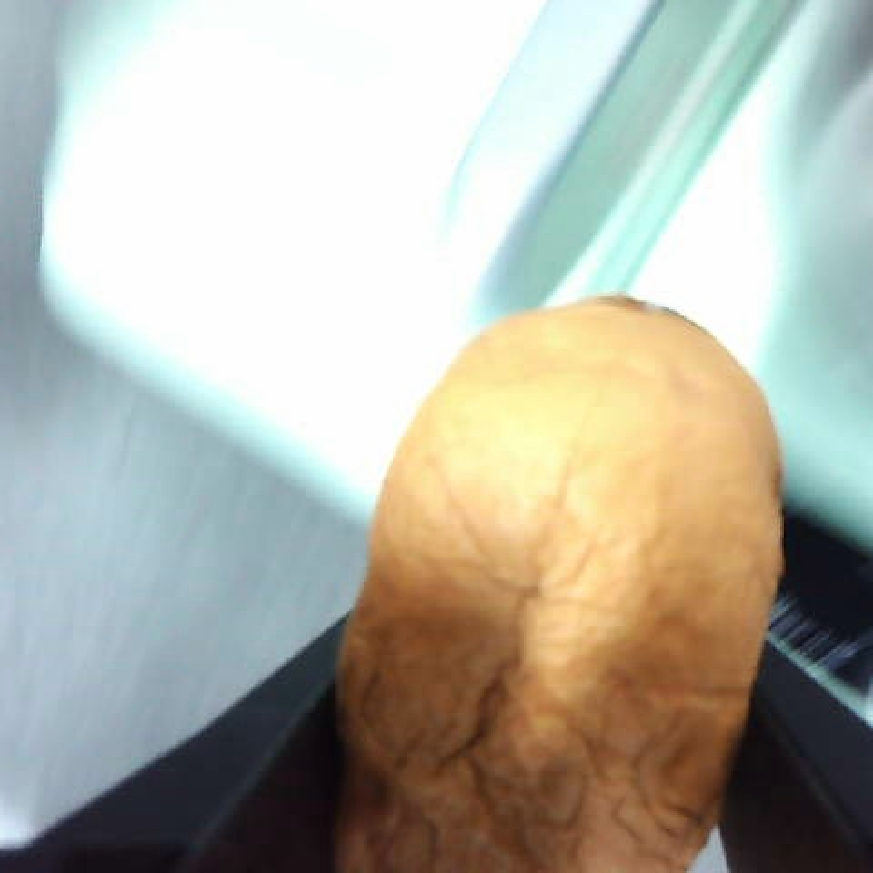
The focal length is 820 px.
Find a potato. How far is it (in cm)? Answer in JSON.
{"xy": [564, 601], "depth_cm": 7.8}
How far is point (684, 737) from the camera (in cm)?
8.0
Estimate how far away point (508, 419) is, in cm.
8.1
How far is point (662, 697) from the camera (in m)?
0.079
